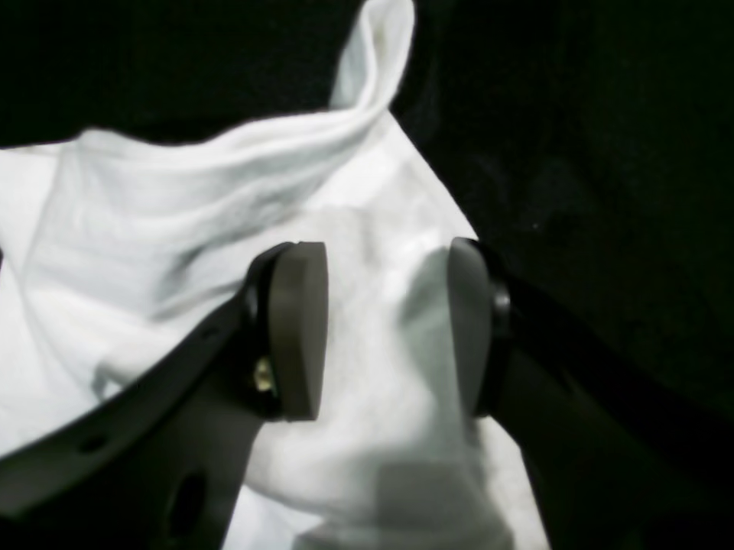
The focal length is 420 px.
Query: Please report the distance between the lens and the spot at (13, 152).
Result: approximately 119 mm
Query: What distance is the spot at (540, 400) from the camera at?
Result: approximately 71 mm
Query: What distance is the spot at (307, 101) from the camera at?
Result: approximately 110 mm
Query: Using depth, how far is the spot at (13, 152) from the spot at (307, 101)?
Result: approximately 85 mm
